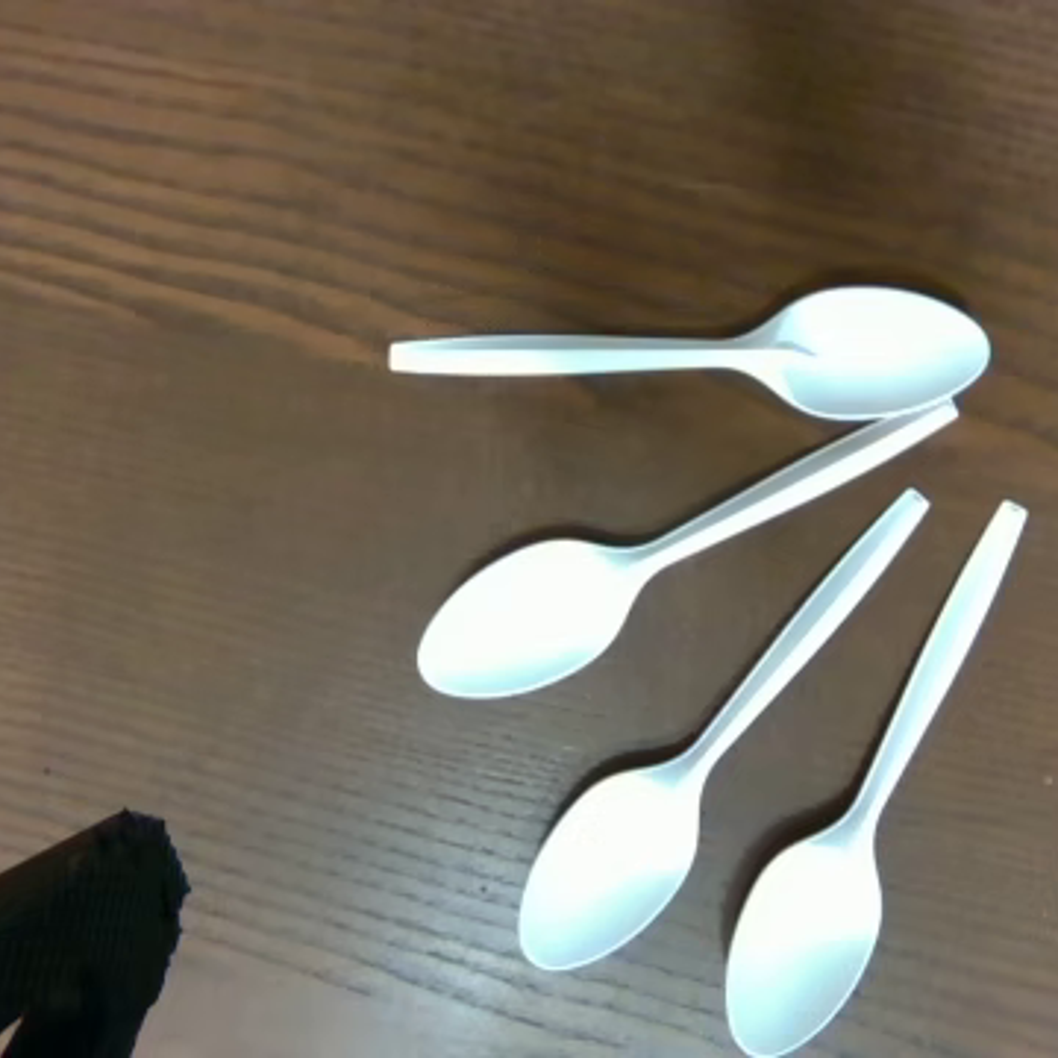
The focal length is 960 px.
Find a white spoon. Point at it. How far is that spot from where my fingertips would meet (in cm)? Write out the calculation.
Where the fingertips would meet: at (602, 867), depth ≈ 9.5 cm
White spoon: at (871, 351), depth ≈ 27.0 cm
Ahead = object depth − fingertip depth = 27.0 − 9.5 = 17.5 cm
Right of the fingertips ≈ 7.4 cm
Down from the fingertips ≈ -8.4 cm
Distance = √(ahead² + right² + down²) = √(17.5² + 7.4² + (-8.4)²) = 20.8 cm
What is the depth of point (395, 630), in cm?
27.7
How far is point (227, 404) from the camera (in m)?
0.280
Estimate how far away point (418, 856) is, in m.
0.275
